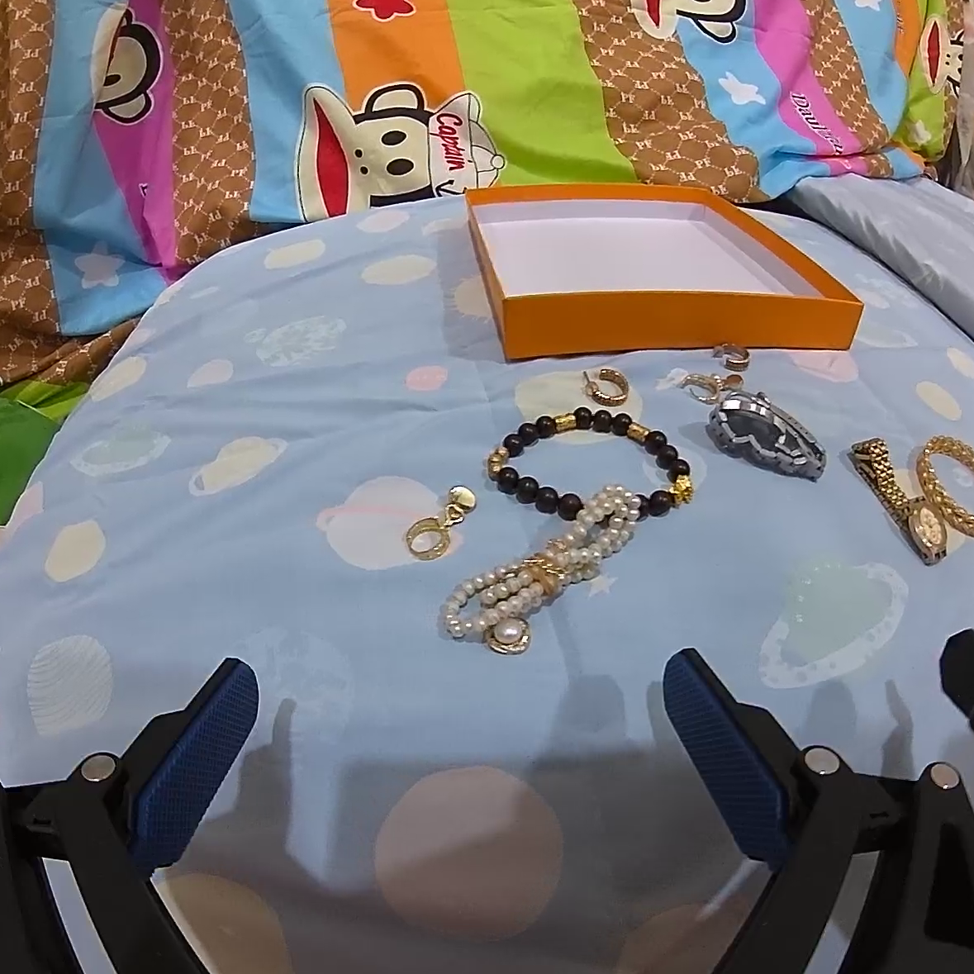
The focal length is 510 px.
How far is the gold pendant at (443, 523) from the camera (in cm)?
17.6
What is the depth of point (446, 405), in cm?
21.2
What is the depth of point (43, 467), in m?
0.228
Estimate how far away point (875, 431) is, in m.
0.177
